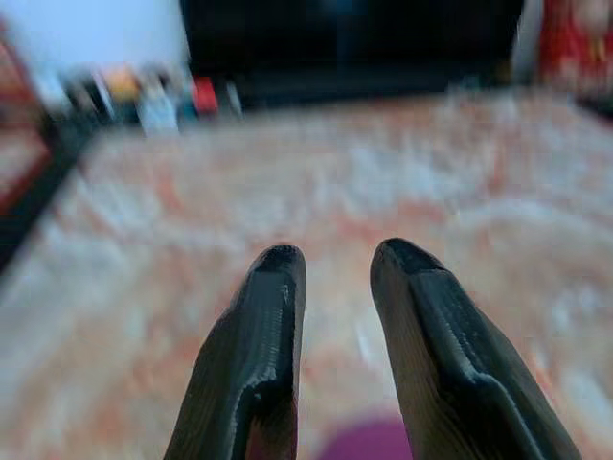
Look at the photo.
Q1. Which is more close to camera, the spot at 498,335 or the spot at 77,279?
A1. spot at 498,335

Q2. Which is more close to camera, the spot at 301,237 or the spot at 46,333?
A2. spot at 46,333

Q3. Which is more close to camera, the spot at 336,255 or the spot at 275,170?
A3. spot at 336,255

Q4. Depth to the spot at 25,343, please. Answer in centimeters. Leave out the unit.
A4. 32.9

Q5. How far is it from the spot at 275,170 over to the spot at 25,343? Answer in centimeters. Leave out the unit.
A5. 33.9

